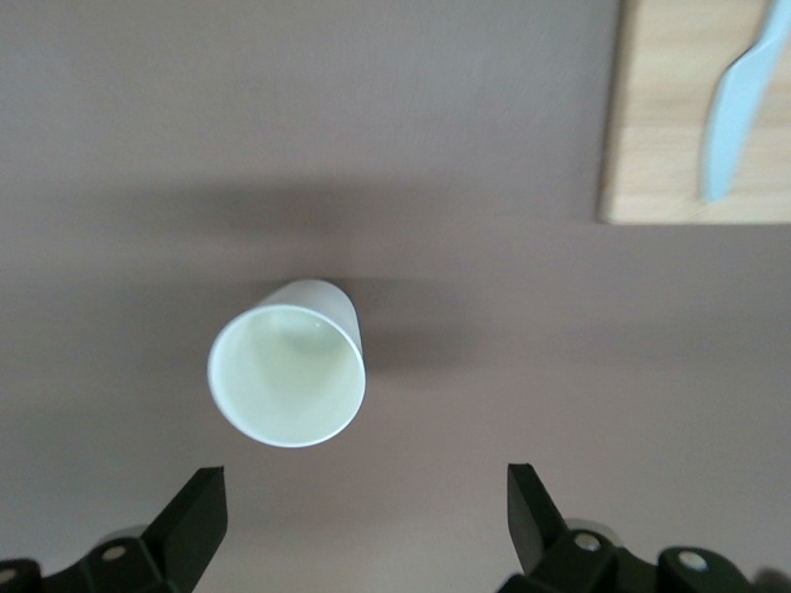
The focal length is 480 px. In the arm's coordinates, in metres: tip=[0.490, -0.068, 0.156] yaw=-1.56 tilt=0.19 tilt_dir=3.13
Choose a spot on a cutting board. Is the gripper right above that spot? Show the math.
Cutting board: pixel (680, 46)
Where the gripper would land: (379, 323)
Offset right in the picture ~ 0.159 m
Offset up in the picture ~ 0.155 m
Picture right, in the arm's axes = (cos(yaw), sin(yaw)) = (cos(-1.56), sin(-1.56)) = (0.011, -1.000)
Picture up, in the arm's axes = (-sin(yaw), cos(yaw)) = (1.000, 0.011)
Move = offset right * picture right + offset up * picture up = 0.159 * (0.011, -1.000) + 0.155 * (1.000, 0.011) = (0.157, -0.157) m
Target = tip + move = (0.490, -0.068) + (0.157, -0.157) = (0.647, -0.225) m
Distance to move = sqrt(0.157**2 + (-0.157)**2) = 0.222 m
Lined up (within 0.02 m)? 0.222 >= 0.02, so no
